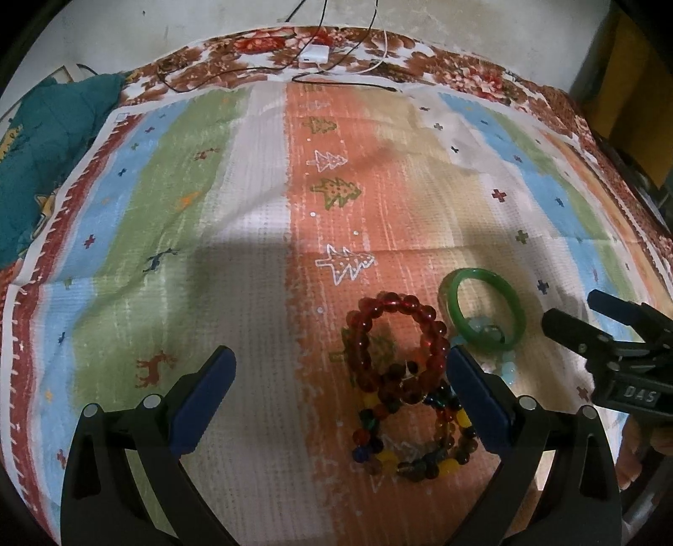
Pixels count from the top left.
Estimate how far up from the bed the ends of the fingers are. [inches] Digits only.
1.0
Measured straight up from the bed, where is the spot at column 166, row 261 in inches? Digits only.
0.7
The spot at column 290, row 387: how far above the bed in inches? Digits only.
0.0
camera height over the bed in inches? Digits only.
6.2
